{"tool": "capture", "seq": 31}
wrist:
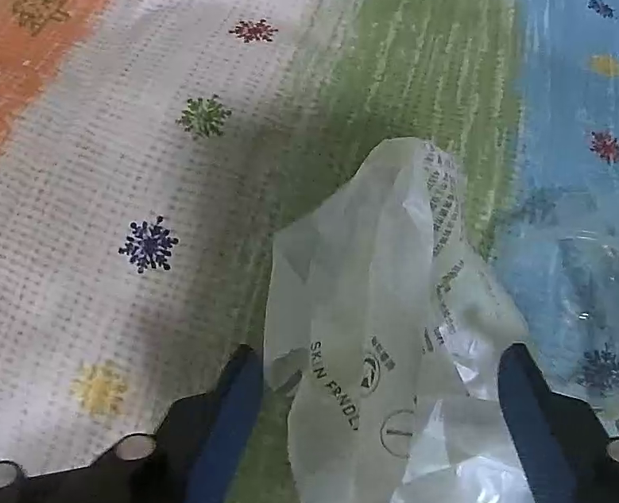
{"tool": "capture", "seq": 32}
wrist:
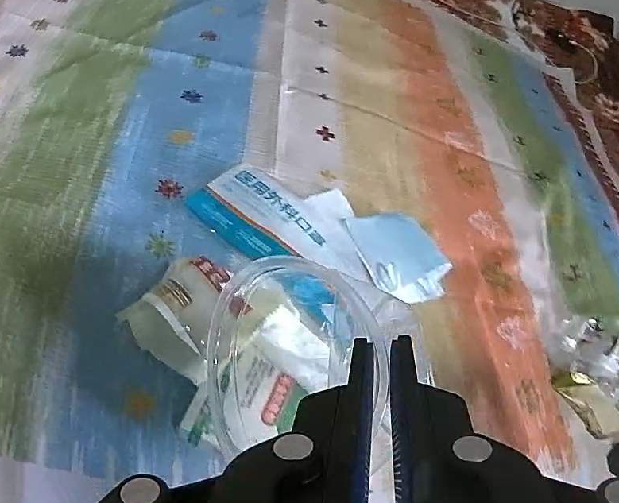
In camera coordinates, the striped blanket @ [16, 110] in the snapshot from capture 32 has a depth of 14.1 in.
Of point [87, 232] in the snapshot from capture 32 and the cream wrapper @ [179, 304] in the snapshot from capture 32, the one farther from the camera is point [87, 232] in the snapshot from capture 32.
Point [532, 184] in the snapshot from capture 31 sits 7.8 in from the camera.
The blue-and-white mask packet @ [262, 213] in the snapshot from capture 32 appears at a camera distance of 15.2 in.
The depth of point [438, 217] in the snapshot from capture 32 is 19.7 in.
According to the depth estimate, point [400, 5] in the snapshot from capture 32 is 31.4 in from the camera.
